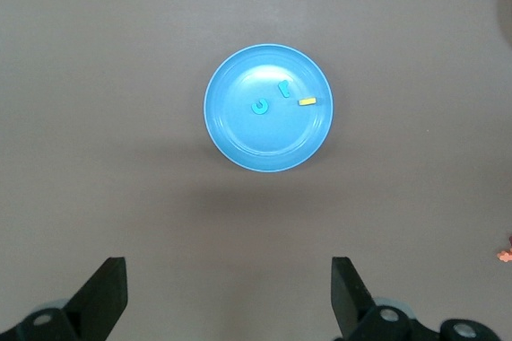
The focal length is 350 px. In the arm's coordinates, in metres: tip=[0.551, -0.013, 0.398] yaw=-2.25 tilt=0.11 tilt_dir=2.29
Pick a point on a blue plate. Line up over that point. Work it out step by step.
Blue plate: at (264, 124)
Spot straight below the gripper: (250, 122)
Error right in the picture ≈ 0.022 m
Error up in the picture ≈ -0.003 m
Picture right, in the arm's axes = (cos(yaw), sin(yaw)) = (cos(-2.25), sin(-2.25)) = (-0.628, -0.778)
Picture up, in the arm's axes = (-sin(yaw), cos(yaw)) = (0.778, -0.628)
Move = error right × picture right + error up × picture up = 0.022 × (-0.628, -0.778) + (-0.003) × (0.778, -0.628) = (-0.016, -0.015) m
New position = tip + move = (0.551, -0.013) + (-0.016, -0.015) = (0.535, -0.028) m
Distance to move = √((-0.016)² + (-0.015)²) = 0.022 m
Already lined up (within 0.02 m)? 0.022 ≥ 0.02, so no
